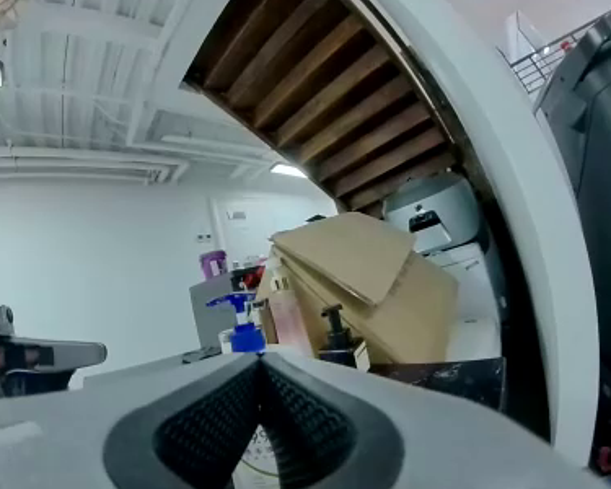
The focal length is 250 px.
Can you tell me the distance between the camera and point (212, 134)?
94.99 inches

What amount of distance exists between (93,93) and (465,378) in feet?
7.928

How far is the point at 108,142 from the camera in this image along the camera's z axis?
196.3 centimetres

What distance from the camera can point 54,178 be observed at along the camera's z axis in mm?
1662

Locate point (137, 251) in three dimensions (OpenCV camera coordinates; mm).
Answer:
(-1703, 90, 2162)

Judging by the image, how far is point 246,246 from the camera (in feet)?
10.285

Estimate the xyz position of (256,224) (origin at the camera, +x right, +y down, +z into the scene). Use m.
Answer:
(-0.673, -0.282, 3.349)

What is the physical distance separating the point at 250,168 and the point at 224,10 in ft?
6.730

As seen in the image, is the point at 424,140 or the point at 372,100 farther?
the point at 424,140

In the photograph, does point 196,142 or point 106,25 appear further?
point 196,142

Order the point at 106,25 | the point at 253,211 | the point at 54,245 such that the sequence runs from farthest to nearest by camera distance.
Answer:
the point at 253,211 → the point at 54,245 → the point at 106,25

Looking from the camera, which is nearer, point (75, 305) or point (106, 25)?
point (106, 25)

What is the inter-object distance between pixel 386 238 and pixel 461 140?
1.816 metres

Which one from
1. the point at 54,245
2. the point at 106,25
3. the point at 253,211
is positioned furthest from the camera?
the point at 253,211

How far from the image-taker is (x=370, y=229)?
79.6 centimetres

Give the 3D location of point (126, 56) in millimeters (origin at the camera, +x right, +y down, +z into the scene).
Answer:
(-1272, -1404, 1232)

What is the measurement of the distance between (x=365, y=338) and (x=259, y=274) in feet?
2.079

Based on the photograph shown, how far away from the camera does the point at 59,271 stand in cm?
157.2

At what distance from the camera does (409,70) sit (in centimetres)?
144.4

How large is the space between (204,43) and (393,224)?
6.036 ft

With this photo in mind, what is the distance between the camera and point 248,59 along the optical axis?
5.066 feet

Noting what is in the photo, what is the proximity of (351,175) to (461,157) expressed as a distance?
1.030 meters

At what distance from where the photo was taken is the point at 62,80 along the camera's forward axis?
1100 mm
